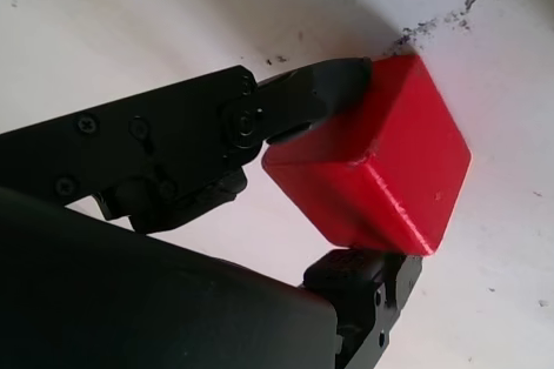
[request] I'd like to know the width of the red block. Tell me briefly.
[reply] Maybe 5.9 centimetres.
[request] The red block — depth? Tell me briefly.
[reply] 12.6 centimetres, roughly.
